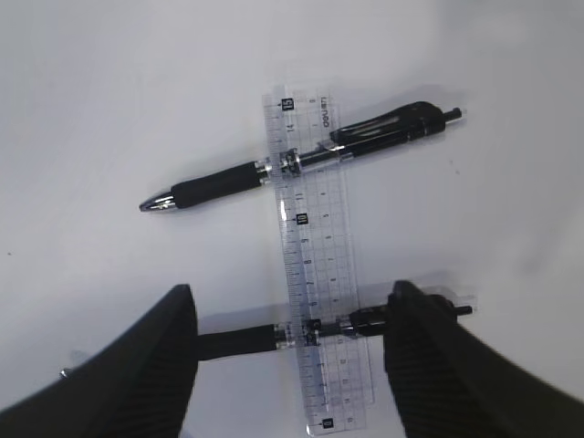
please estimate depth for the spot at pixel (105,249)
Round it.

About 21cm from the camera.

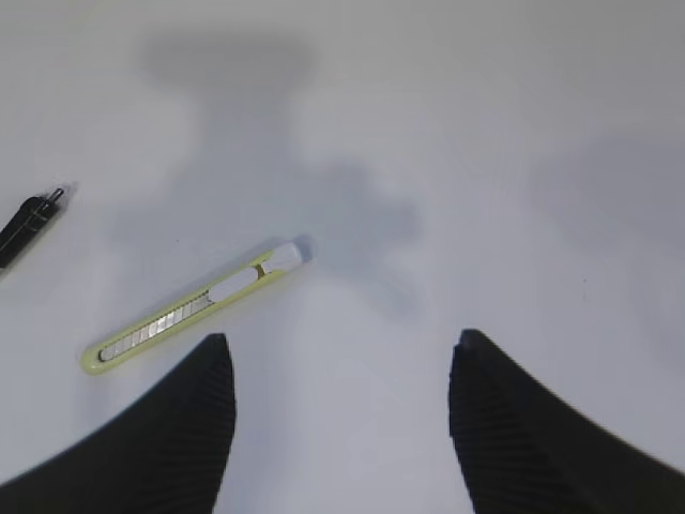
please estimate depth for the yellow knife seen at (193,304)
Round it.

About 28cm from the camera.

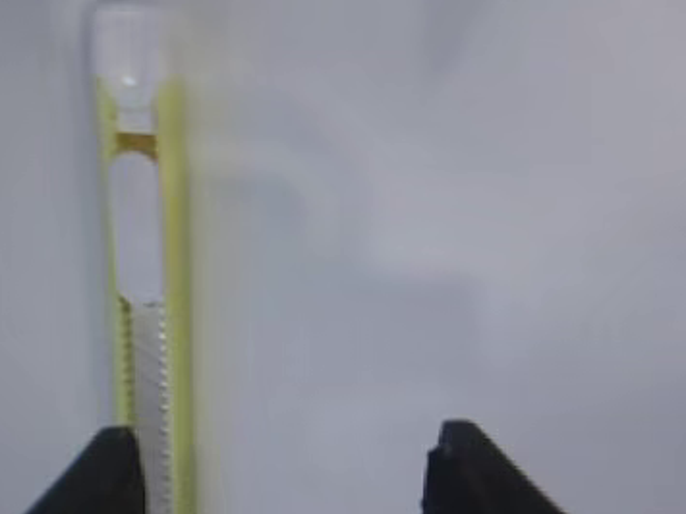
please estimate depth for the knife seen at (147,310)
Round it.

About 17cm from the camera.

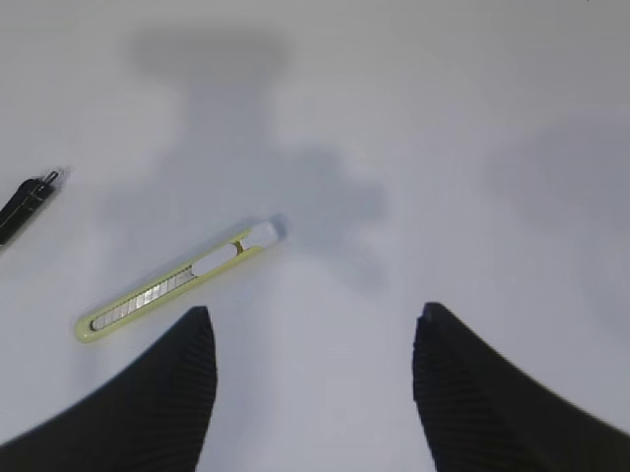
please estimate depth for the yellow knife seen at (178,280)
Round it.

About 28cm from the camera.

